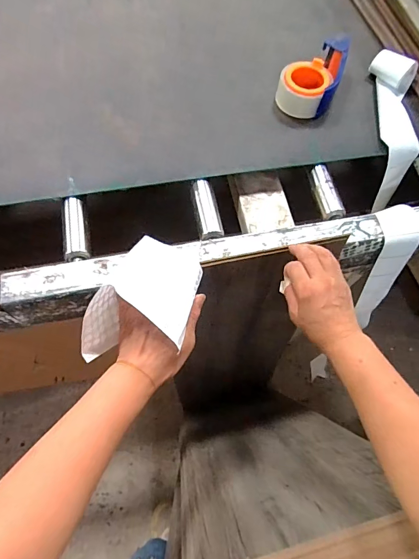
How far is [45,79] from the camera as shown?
663 millimetres

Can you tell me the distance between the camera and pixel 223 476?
2.000 ft

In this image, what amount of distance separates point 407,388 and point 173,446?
1.00 m

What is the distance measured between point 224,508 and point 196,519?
0.137ft

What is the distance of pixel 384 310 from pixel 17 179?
4.170 ft

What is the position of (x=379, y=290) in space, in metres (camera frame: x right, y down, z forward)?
(0.305, 0.020, 0.649)

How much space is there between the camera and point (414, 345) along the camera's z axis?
131.9cm

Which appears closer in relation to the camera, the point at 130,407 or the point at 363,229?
the point at 130,407

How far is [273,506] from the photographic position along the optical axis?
47.4cm

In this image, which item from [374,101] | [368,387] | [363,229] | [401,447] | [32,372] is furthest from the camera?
[32,372]

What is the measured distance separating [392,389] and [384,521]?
0.15 metres

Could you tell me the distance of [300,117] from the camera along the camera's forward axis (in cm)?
63.3

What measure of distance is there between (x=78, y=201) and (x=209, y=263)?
243mm

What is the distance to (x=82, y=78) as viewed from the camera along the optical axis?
25.61 inches

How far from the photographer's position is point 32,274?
50.2 cm

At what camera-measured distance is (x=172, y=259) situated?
454mm

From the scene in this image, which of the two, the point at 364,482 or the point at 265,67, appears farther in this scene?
the point at 265,67

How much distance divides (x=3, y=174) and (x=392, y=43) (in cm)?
73.6

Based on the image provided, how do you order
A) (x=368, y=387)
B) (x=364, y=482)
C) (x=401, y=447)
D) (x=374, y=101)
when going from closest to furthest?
(x=401, y=447) → (x=368, y=387) → (x=364, y=482) → (x=374, y=101)

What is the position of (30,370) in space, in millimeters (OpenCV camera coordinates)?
(-650, 329, 1313)

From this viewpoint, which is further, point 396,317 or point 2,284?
point 396,317

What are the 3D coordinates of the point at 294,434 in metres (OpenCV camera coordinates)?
(0.170, 0.311, 0.725)

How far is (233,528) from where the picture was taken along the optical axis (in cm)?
44.6
